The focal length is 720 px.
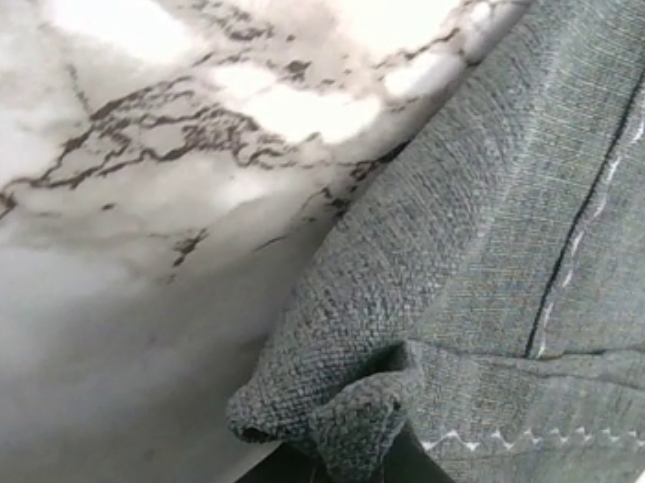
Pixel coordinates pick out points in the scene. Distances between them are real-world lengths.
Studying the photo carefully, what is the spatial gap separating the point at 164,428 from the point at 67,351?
0.085 feet

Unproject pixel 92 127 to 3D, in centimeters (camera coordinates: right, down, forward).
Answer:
(-3.2, -1.6, 10.7)

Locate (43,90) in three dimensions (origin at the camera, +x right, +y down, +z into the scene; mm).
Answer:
(-37, -20, 102)

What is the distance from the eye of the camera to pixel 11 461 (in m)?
0.112

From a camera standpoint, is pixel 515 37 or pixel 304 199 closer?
pixel 304 199

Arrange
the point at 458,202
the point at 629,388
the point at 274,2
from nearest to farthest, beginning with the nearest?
the point at 274,2
the point at 458,202
the point at 629,388

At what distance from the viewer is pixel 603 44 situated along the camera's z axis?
0.184m

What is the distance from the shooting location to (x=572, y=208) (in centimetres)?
20.2

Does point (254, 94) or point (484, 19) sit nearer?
point (254, 94)

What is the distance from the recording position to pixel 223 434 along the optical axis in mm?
140

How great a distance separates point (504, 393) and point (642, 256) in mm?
84

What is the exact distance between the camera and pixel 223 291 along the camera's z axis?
0.430 feet

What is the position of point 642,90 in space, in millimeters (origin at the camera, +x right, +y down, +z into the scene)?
(93, -44, 205)

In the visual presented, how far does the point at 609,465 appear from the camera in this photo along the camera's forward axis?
289 millimetres

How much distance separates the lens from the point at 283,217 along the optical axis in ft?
0.447

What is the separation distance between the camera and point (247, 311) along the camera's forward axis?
13.6 cm

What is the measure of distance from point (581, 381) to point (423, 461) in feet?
0.536

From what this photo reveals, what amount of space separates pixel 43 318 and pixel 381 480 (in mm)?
55

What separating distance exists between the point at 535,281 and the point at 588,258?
1.15 inches

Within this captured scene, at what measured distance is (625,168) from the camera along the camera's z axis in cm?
21.5

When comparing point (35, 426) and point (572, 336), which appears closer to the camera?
point (35, 426)

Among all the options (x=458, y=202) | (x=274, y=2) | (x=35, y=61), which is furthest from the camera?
(x=458, y=202)

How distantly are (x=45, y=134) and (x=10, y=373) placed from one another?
3.5 cm
